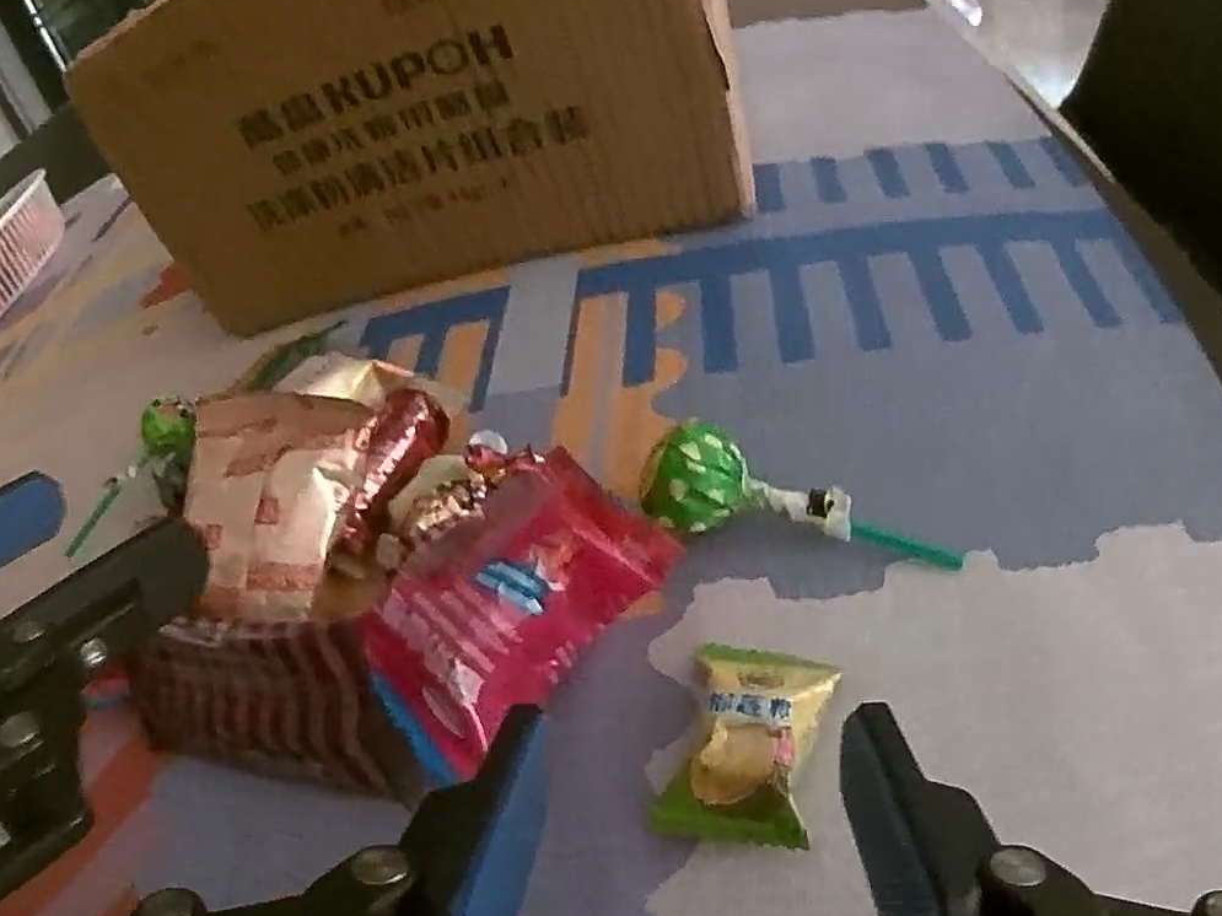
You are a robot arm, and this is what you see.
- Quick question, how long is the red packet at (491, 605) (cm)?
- 6 cm
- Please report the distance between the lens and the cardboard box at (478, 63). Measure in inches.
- 8 in
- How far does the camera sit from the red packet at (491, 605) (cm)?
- 14 cm
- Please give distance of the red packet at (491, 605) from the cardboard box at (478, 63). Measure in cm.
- 16 cm
